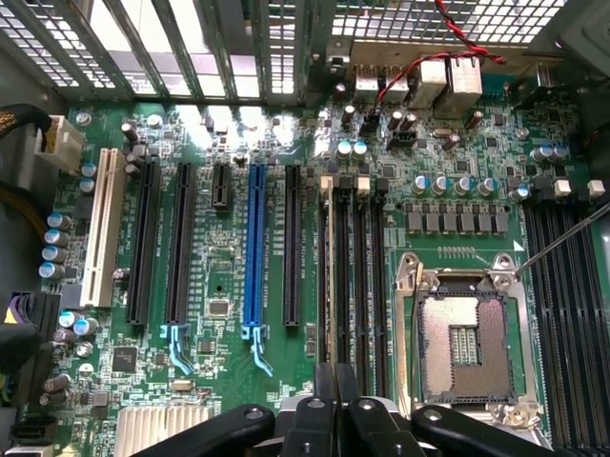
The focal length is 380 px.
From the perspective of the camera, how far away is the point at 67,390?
19.0cm

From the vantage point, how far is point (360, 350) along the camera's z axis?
201 mm

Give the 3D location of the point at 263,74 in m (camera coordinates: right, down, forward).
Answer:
(-0.022, -0.086, 0.202)

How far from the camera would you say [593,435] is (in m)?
0.196

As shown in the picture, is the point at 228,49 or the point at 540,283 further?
the point at 540,283

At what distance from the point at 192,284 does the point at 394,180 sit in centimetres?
13.2

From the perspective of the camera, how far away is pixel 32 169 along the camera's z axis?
20.1cm

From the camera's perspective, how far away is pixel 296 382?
0.198 metres

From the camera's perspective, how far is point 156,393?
0.193m

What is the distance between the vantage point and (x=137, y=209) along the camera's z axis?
0.684ft

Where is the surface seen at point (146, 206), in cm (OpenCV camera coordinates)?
(-8.8, -1.5, 20.9)

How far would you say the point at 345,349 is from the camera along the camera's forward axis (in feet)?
0.658

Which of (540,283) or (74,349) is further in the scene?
(540,283)

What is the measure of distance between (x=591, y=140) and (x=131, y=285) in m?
0.285

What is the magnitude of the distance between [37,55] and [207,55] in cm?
8.5

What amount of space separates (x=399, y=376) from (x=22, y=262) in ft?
0.679

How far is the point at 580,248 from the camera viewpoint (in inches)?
8.64

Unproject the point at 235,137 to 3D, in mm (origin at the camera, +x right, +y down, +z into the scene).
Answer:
(-41, -58, 227)

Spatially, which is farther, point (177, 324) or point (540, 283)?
point (540, 283)

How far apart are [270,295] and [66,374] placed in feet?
0.368

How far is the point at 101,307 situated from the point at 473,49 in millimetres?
243
